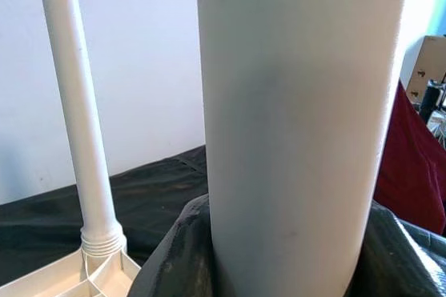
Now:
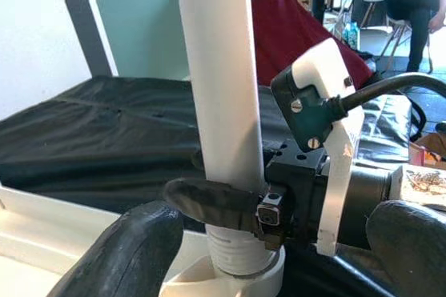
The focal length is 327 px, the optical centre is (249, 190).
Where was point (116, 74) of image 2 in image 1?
hidden
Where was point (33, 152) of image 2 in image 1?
[154, 215]
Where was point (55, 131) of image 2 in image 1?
[173, 196]
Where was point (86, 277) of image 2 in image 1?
on the gripper
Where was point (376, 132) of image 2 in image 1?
out of view
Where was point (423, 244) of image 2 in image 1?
on the gripper
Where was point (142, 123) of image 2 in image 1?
hidden
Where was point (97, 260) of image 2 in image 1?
on the gripper
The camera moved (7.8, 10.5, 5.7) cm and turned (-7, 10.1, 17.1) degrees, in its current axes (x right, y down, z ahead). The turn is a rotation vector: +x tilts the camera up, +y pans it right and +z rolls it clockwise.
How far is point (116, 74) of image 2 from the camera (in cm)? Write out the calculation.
In image 1: hidden, so can't triangulate
Depth by eye ≈ 90.4 cm
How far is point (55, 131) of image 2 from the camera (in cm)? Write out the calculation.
In image 1: (173, 196)
Lens distortion: small
Without the rotation = (173, 196) rotated by (7, -10.1, -17.1) degrees = (109, 188)
Parallax in y = 188 − 131 = 57 px
Pixels from centre = 188 − 190 = -2 px
Depth = (focal length × move down − pixels from centre × move ahead) / parallax = (327 × 10.5 − (-2) × 5.7) / 57 = (3433.5 − (-11.4)) / 57 = 3444.9 / 57 = 60.4 cm
